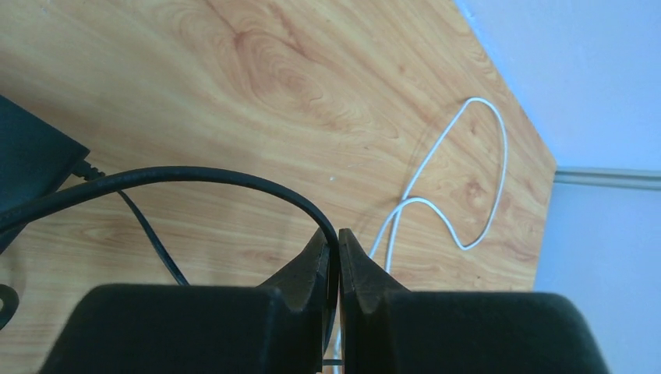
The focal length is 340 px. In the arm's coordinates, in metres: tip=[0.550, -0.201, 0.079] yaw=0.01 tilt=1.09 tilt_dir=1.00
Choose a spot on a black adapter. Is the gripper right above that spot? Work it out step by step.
Black adapter: at (27, 160)
Where the gripper would land: (260, 219)
Gap right in the picture ≈ -0.100 m
Gap up in the picture ≈ 0.027 m
Picture right, in the arm's axes = (cos(yaw), sin(yaw)) = (cos(0.01), sin(0.01)) = (1.000, 0.010)
Picture up, in the arm's axes = (-sin(yaw), cos(yaw)) = (-0.010, 1.000)
Move = gap right × picture right + gap up × picture up = -0.100 × (1.000, 0.010) + 0.027 × (-0.010, 1.000) = (-0.100, 0.026) m
Goal = tip + move = (0.550, -0.201) + (-0.100, 0.026) = (0.450, -0.175) m
Length of the move = √((-0.100)² + 0.026²) = 0.103 m
Lined up (within 0.02 m)? 0.103 ≥ 0.02, so no
